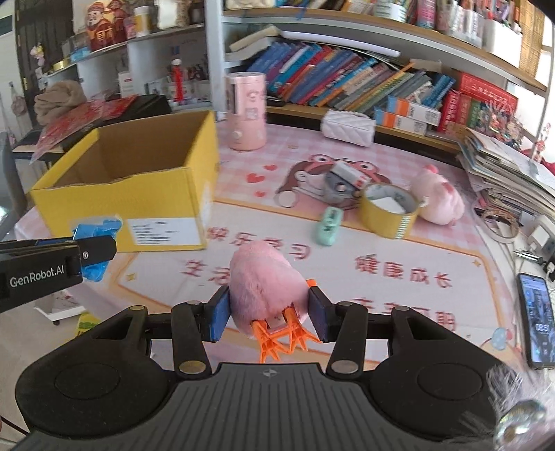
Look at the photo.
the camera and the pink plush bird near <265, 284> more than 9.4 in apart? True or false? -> false
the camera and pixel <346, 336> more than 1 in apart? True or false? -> true
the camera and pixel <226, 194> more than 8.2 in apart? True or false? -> true
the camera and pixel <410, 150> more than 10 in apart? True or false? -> true
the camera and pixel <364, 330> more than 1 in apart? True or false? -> true
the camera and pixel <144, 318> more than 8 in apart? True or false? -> false
